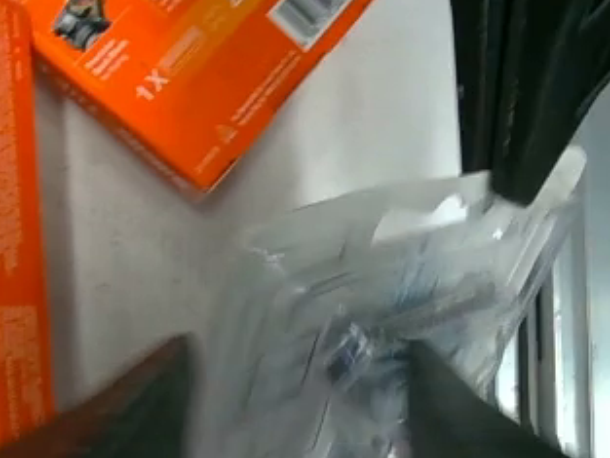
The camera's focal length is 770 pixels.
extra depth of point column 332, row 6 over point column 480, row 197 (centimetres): 11
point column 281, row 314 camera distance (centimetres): 14
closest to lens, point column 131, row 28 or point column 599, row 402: point column 131, row 28
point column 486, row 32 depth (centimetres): 14
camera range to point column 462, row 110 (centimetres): 15
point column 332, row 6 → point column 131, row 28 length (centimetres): 7
